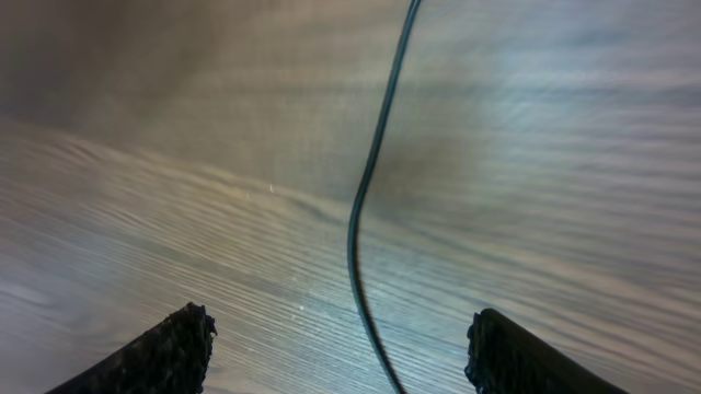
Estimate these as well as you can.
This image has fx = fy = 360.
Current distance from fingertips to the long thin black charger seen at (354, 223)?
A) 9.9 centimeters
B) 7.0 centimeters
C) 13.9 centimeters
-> C
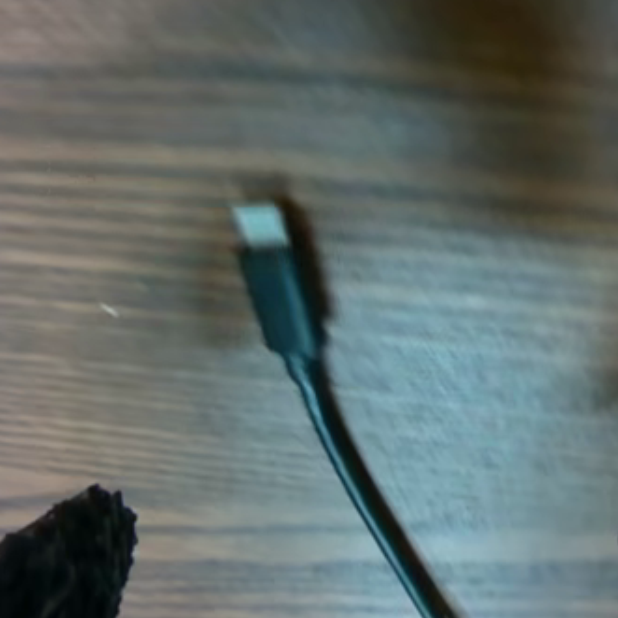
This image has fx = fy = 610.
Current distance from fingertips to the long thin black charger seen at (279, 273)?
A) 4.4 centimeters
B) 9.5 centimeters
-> A
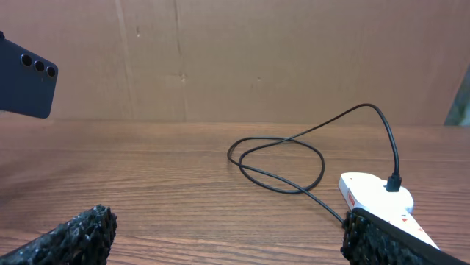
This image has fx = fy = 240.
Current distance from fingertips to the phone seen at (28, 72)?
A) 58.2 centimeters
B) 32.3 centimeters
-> B
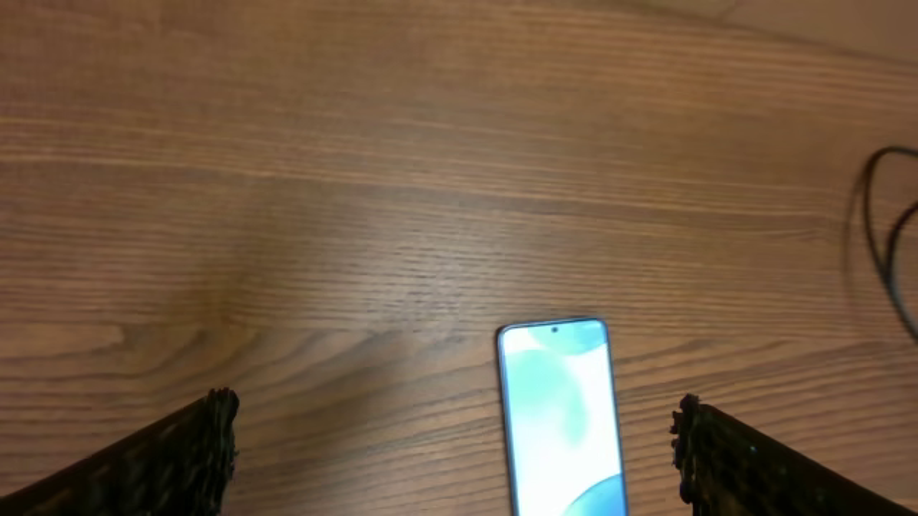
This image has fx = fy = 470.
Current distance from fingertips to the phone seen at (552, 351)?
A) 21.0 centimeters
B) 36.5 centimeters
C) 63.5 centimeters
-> A
